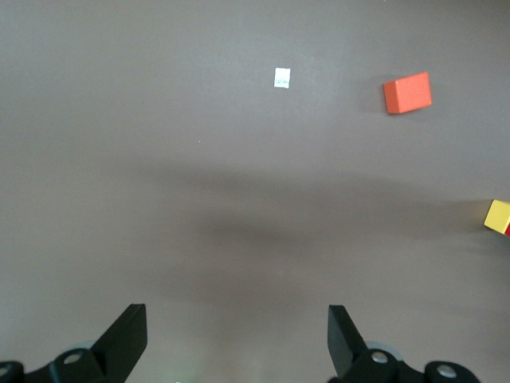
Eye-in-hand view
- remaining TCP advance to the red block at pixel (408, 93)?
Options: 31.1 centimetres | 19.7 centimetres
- 31.1 centimetres
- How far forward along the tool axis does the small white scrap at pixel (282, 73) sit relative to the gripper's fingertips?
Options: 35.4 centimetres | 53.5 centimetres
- 35.4 centimetres
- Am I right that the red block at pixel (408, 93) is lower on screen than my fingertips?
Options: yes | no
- no
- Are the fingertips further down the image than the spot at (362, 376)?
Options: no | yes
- no
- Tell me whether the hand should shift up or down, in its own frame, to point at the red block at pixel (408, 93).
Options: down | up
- up
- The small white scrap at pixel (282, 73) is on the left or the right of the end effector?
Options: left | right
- right
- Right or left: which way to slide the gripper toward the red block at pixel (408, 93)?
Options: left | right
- right
